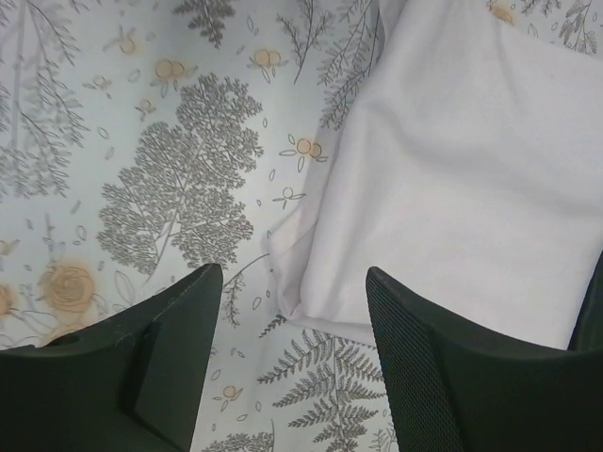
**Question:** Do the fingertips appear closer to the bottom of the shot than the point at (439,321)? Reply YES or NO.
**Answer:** NO.

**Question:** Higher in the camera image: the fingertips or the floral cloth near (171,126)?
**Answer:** The floral cloth near (171,126).

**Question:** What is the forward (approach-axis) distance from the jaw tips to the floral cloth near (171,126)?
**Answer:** 10.7 cm.

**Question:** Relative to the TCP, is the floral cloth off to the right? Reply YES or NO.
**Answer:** NO.

